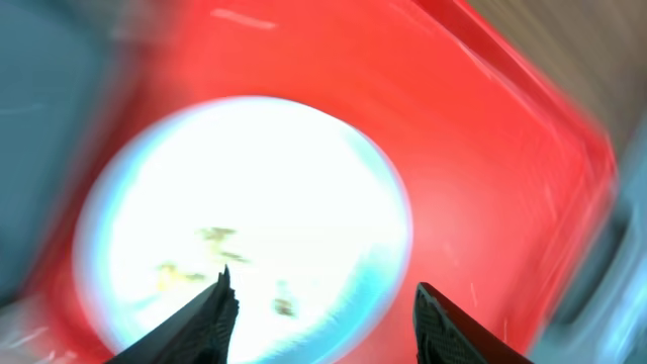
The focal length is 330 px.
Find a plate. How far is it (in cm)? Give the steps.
Location: (254, 192)
Opposite edges: (77, 230), (410, 230)
Span in the image = 410 − 77 = 333 px
Physical span ≈ 21.6 cm
Depth = focal length × physical span / span in the image = 330 × 21.6 / 333 = 21.4 cm
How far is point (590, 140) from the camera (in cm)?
29.5
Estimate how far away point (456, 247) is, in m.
0.282
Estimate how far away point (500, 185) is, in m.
0.286
